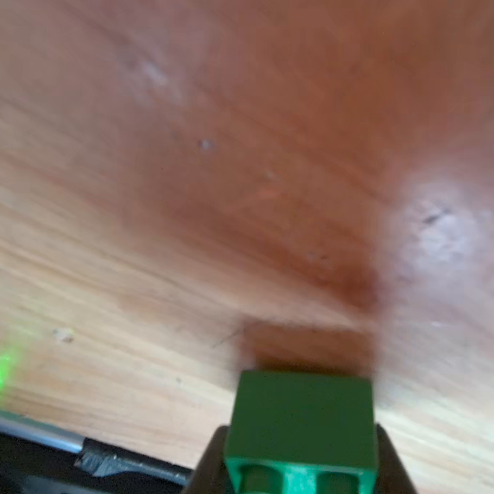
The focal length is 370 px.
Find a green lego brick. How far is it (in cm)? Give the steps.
Pixel: (303, 436)
Edge pixels: (225, 448), (376, 461)
Apparent span = sqrt((376 - 225)^2 + (461 - 448)^2) = 152 px
Real span: about 3.2 cm
Depth = focal length * real span / apparent span = 370 * 3.2 / 152 = 7.8 cm
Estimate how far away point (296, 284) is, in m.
0.075
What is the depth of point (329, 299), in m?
0.077
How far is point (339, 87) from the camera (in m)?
0.050
